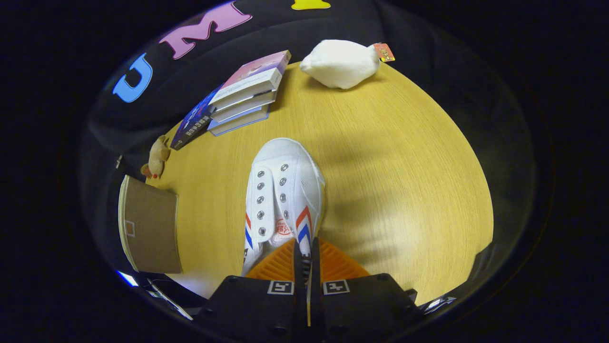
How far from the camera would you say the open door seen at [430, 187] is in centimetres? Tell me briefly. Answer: This photo doesn't show any open door.
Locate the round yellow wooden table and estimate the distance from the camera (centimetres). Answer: [395, 190], 17.6 cm
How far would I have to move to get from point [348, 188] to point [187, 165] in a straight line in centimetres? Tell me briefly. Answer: Around 43.5 cm, point to point.
